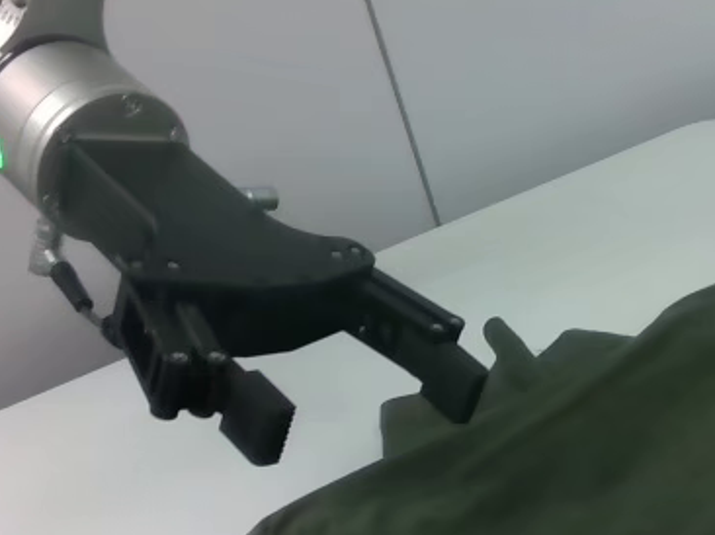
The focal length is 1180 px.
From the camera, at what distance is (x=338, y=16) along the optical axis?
776 mm

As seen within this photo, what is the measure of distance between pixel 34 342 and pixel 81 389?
6.6cm

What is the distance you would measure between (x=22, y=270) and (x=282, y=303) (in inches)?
17.32

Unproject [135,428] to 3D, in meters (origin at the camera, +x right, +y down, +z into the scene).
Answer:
(-0.123, 0.090, 0.673)

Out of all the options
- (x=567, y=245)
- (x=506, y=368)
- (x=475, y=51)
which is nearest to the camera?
(x=506, y=368)

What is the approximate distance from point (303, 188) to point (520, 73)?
0.169 meters

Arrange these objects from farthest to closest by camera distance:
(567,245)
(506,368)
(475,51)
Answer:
(475,51) > (567,245) > (506,368)

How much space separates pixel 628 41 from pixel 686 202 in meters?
0.169

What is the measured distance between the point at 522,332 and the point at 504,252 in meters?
0.117

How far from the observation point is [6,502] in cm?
64.1

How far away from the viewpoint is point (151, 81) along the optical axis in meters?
0.761

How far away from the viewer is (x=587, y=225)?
2.392ft

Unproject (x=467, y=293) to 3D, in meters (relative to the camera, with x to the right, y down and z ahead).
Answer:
(0.065, 0.015, 0.695)

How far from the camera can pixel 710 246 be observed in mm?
641

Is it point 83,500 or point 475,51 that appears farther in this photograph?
point 475,51

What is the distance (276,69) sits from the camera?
0.781 meters

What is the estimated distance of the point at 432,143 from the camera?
82.8 centimetres

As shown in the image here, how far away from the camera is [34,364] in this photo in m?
0.798

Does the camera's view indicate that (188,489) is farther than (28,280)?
No

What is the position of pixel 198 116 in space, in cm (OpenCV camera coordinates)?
(-10.0, -9.6, 77.9)

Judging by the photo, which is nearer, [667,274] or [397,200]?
[667,274]

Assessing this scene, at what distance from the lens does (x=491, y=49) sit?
31.82 inches

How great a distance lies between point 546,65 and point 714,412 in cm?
39.6
